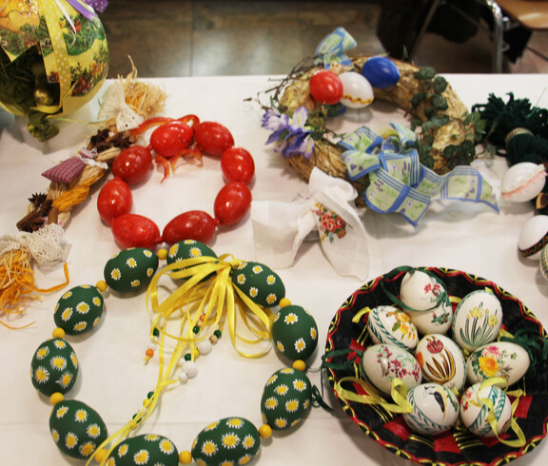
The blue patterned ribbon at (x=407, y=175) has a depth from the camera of 35.1 in.
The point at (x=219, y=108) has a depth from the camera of 42.8 in.
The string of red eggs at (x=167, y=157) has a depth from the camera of 39.5 in.
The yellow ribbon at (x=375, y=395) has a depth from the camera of 29.1 in.
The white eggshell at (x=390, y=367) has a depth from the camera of 28.2 in.
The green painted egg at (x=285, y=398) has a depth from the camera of 28.8 in.
